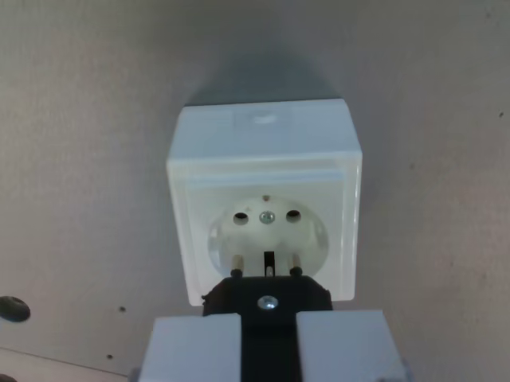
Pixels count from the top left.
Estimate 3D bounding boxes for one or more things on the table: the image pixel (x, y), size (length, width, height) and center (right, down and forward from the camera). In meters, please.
- white power socket: [280, 180]; [0.059, 0.058, 0.050]; [0.005, 0.002, 0.178] m

